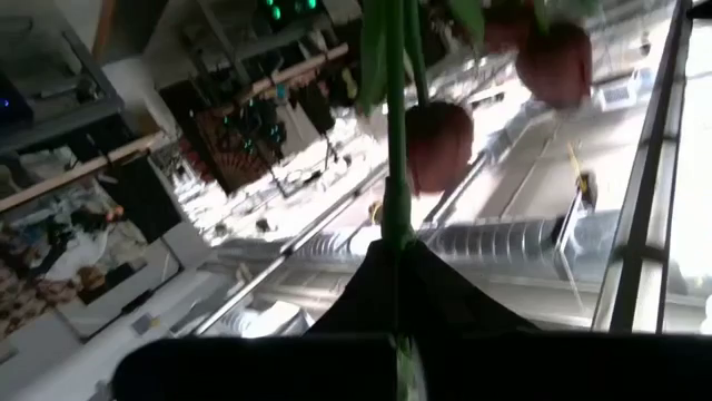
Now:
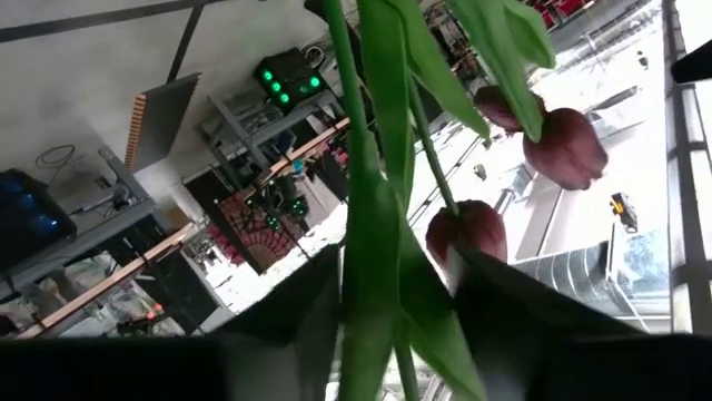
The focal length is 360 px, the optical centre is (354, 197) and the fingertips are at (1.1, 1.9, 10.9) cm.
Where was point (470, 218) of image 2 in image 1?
[438, 118]
